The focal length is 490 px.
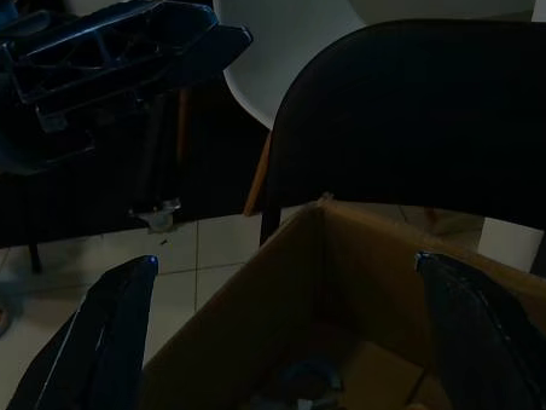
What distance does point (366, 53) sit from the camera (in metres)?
0.45

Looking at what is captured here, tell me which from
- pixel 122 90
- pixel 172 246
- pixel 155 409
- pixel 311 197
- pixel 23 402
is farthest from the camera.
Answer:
pixel 172 246

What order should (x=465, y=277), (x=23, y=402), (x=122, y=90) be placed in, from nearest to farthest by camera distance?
(x=23, y=402)
(x=465, y=277)
(x=122, y=90)

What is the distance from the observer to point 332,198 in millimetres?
479

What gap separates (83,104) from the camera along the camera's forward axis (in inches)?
6.49

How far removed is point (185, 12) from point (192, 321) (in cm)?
25.7

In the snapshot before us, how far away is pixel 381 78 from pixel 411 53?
0.107ft

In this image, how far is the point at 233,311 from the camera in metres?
0.40

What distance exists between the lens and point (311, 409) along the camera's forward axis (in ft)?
1.46

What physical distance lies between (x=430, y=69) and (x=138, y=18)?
0.35 meters

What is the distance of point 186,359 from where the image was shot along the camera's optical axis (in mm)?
370

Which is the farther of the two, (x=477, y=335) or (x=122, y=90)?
(x=122, y=90)

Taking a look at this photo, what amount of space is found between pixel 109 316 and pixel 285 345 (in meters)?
0.44

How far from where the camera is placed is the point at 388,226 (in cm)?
42.6

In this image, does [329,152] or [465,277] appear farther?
[329,152]

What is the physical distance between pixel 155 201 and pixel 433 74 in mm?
903

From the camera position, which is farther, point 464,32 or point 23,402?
point 464,32

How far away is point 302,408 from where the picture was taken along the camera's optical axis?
0.44 meters

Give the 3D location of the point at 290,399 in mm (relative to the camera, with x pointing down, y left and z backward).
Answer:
(185, -16, -471)

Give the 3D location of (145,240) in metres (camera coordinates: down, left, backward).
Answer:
(0.089, 0.326, -1.238)

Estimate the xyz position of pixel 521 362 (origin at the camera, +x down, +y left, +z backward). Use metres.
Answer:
(0.023, -0.037, -0.074)

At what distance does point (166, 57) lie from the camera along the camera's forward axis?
14.6cm

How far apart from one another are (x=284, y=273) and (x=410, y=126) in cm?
17.5
